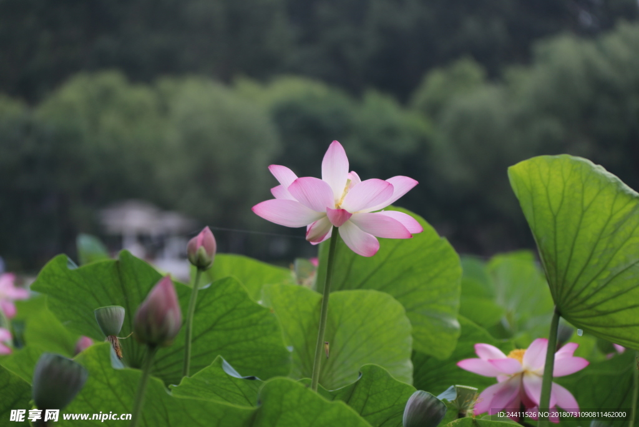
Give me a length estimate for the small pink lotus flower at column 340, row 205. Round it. ~20 cm
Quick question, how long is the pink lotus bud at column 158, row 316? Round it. ~8 cm
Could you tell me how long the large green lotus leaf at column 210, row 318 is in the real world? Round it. ~41 cm
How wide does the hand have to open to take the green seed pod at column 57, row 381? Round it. ~6 cm
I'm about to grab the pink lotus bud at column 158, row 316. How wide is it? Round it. ~5 cm
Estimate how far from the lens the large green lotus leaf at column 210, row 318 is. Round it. ~132 cm
